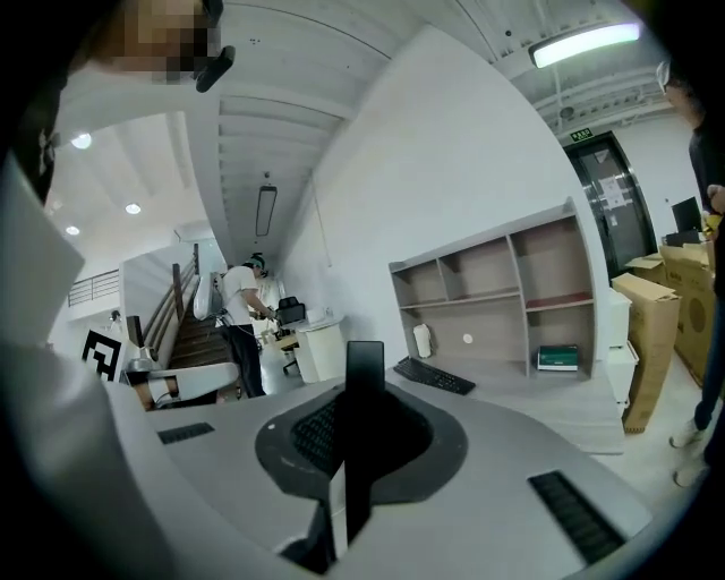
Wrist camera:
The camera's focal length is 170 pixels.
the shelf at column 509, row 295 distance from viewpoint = 1.7ft.
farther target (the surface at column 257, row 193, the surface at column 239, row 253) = The surface at column 239, row 253.
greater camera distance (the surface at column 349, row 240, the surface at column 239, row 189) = The surface at column 239, row 189.
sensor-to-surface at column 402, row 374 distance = 2.7ft.
